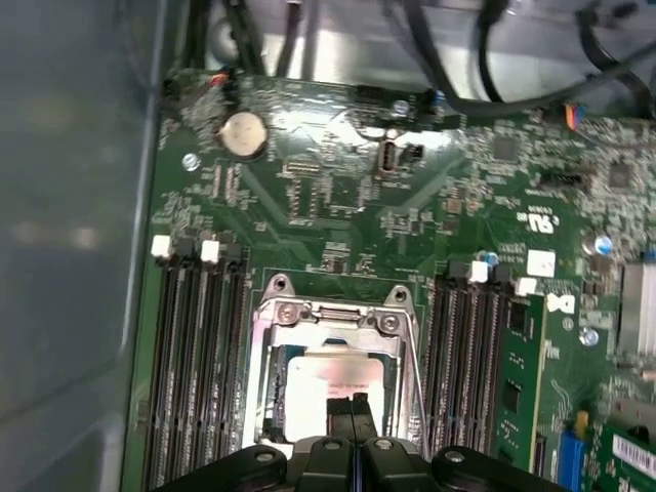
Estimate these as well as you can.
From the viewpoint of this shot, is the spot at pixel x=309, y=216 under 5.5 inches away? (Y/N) N
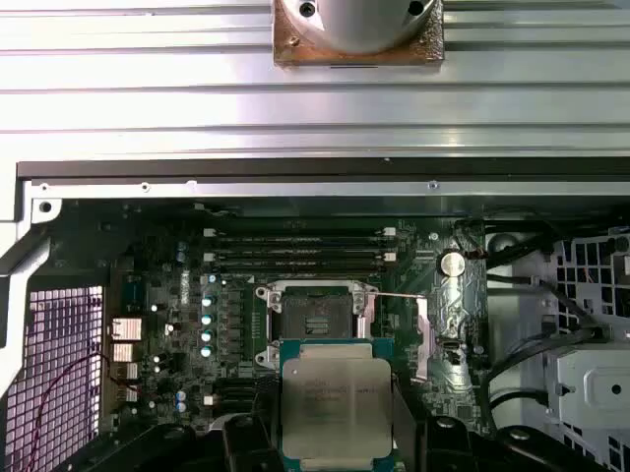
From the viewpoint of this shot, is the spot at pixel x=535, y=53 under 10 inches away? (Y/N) N
